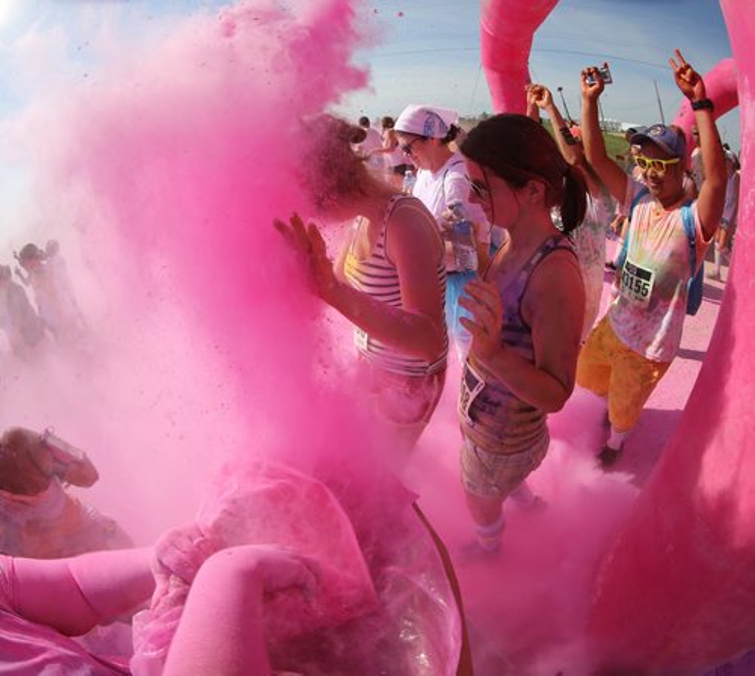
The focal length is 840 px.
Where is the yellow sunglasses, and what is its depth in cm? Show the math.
Pixel: (654, 163)
Edges: (634, 160), (675, 163)
Size in pixels = √((675 − 634)² + (163 − 160)²) = 41 px
Physical size ≈ 13.1 cm
Depth = focal length × physical size ÷ size in pixels = 840 × 13.1 ÷ 41 = 268.4 cm
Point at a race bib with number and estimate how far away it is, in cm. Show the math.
Pixel: (470, 390)
Edges: (465, 420), (473, 368)
Size in pixels = √((473 − 465)² + (420 − 368)²) = 53 px
Physical size ≈ 14.0 cm
Depth = focal length × physical size ÷ size in pixels = 840 × 14.0 ÷ 53 = 221.9 cm
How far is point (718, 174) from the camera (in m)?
2.465
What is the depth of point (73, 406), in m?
2.229
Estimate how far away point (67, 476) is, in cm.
225.4
